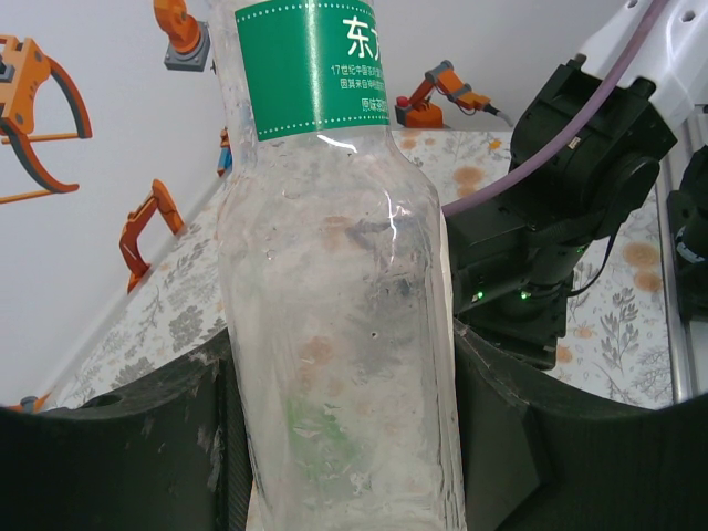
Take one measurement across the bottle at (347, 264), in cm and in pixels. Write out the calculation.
Actual span ≈ 5.3 cm
Endpoints: (219, 272), (446, 258)
Span in pixels = √((446 - 219)² + (272 - 258)²) = 227 px
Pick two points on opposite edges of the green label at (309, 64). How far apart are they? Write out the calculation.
Actual span ≈ 3.1 cm
Endpoints: (245, 73), (380, 55)
Span in pixels = √((380 - 245)² + (73 - 55)²) = 136 px
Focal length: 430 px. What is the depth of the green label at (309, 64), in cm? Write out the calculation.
Depth = focal length × actual span / span in pixels = 430 × 3.1 / 136 = 9.8 cm
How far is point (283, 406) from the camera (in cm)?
9.7
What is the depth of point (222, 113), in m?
0.867
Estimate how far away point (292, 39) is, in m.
0.089
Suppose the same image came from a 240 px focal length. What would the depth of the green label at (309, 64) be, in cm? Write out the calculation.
Depth = focal length × actual span / span in pixels = 240 × 3.1 / 136 = 5.5 cm
